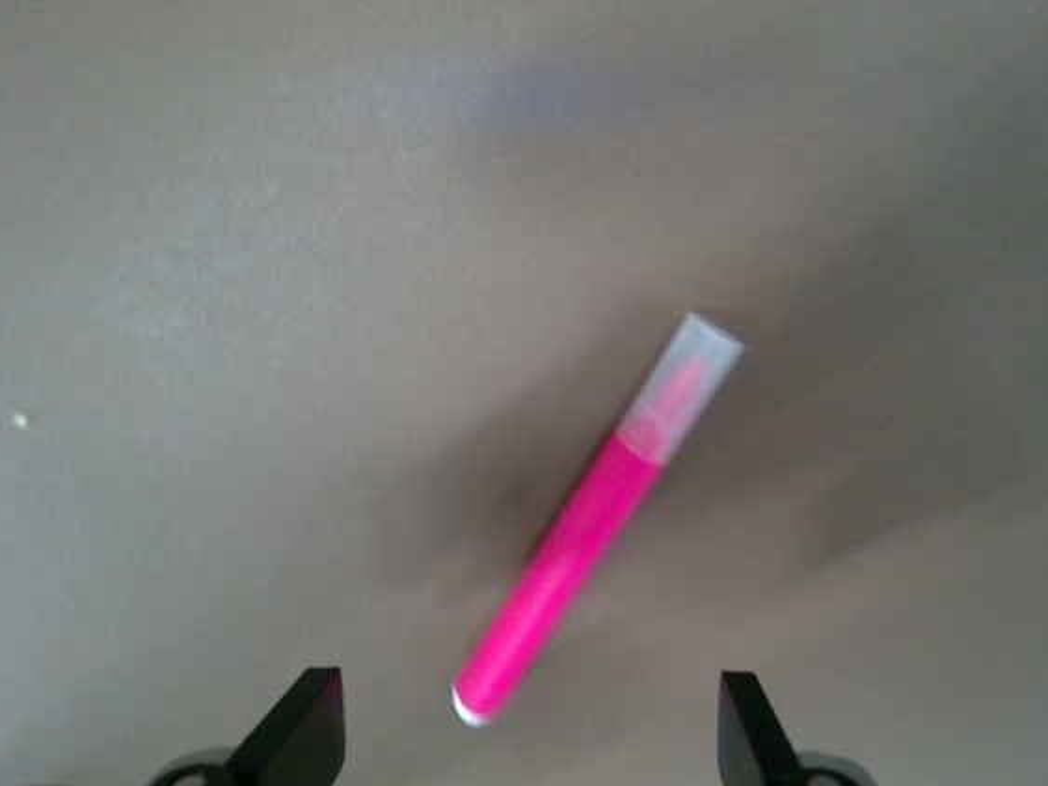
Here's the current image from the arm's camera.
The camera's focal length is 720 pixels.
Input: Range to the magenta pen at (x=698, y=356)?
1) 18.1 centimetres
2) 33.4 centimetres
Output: 1
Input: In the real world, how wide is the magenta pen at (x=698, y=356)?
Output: 1.6 centimetres
